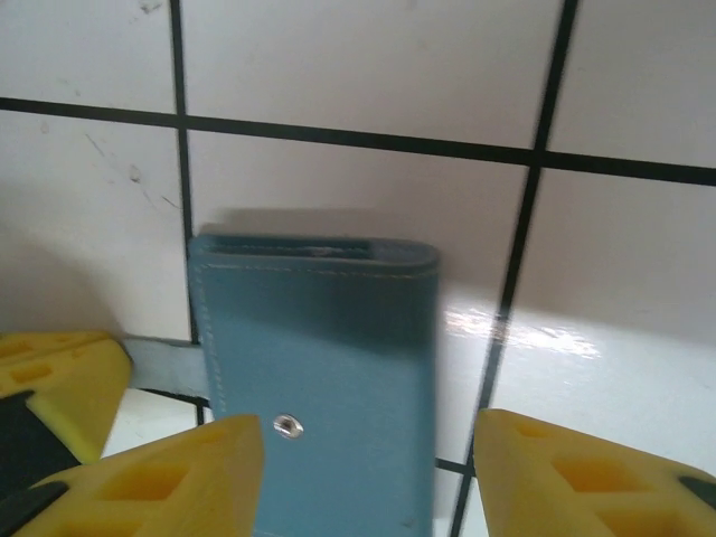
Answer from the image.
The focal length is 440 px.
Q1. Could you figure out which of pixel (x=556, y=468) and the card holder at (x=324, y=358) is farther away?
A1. The card holder at (x=324, y=358) is more distant.

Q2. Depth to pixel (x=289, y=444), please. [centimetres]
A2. It's about 13.6 cm away.

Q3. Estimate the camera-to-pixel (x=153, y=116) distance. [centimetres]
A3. 13.1 cm, roughly.

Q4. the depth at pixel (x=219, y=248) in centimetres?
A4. I'd estimate 13.4 cm.

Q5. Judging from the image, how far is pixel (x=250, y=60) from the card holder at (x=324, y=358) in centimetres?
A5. 8.3 cm or so.

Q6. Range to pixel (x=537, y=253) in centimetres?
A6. About 11.5 cm from the camera.

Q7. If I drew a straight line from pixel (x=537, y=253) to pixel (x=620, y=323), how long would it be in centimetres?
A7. I'd say 2.9 cm.

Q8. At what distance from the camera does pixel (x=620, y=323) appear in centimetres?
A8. Roughly 11.6 cm from the viewpoint.

